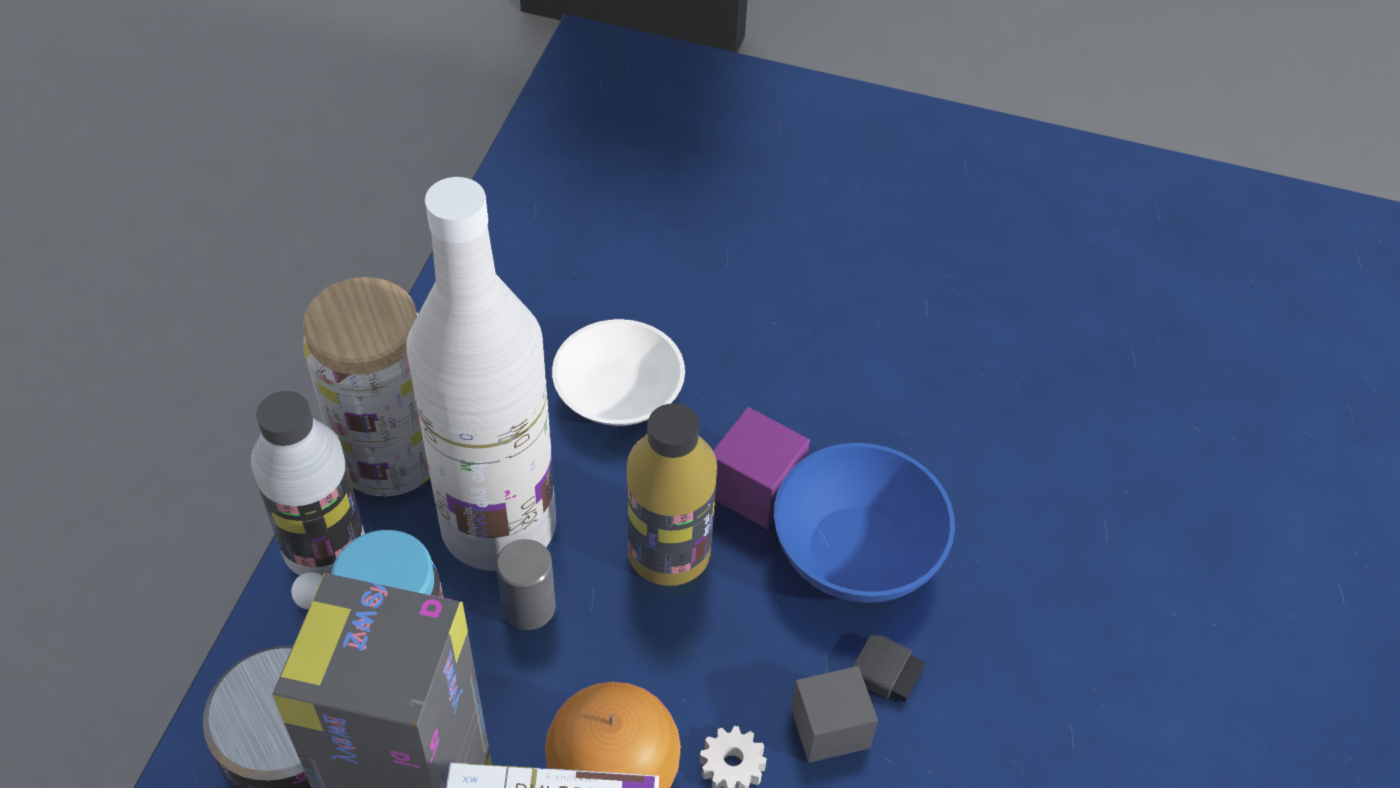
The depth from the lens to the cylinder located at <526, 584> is 91.8 centimetres.
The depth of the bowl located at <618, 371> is 108.3 centimetres.
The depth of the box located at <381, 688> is 71.6 centimetres.
